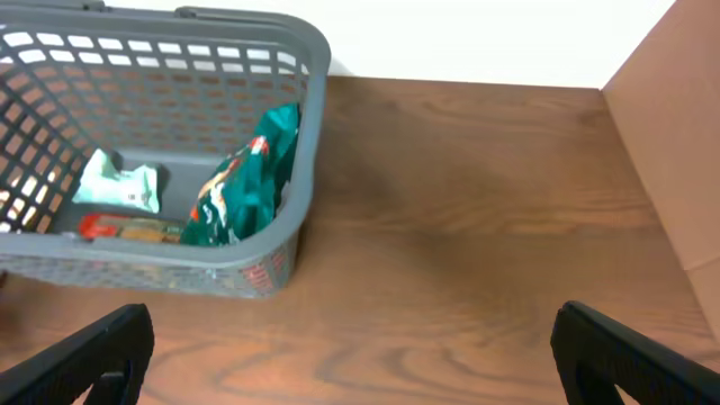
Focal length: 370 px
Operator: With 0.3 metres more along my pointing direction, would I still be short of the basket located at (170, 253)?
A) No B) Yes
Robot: A
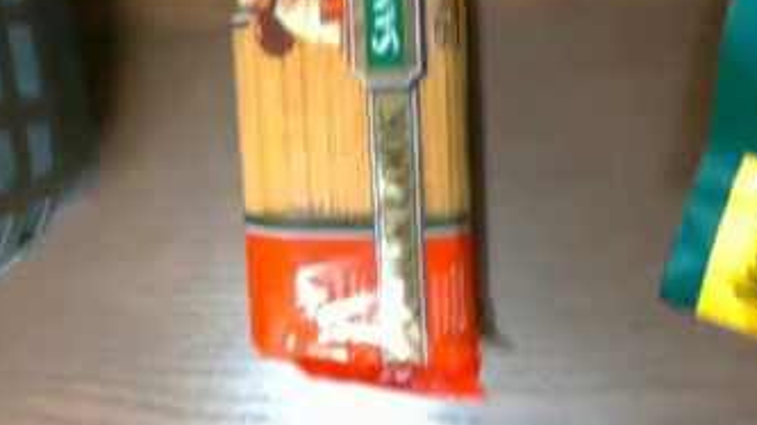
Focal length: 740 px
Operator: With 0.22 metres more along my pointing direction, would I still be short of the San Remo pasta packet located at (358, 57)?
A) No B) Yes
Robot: A
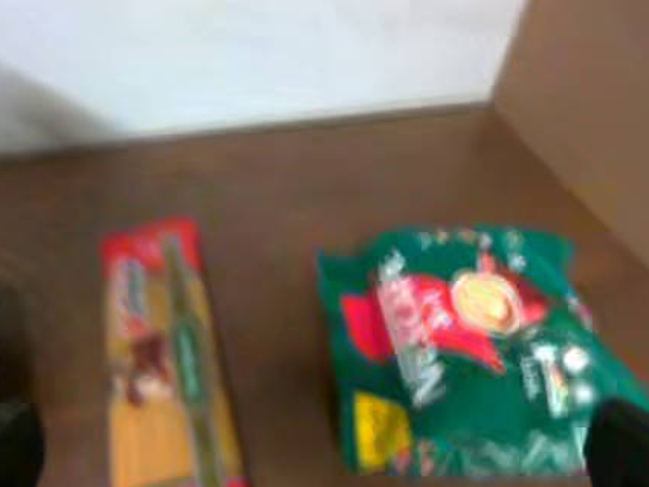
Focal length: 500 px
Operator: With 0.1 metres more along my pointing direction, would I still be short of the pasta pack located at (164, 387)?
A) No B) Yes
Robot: B
